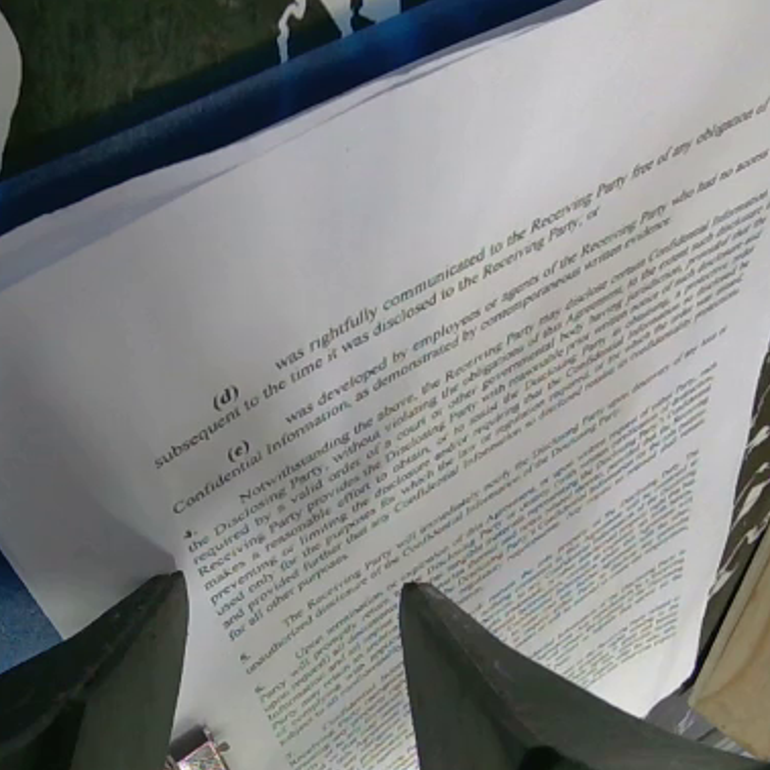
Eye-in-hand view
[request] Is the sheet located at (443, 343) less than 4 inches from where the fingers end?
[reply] yep
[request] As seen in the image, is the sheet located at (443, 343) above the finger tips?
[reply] yep
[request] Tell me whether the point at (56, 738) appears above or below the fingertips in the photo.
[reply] below
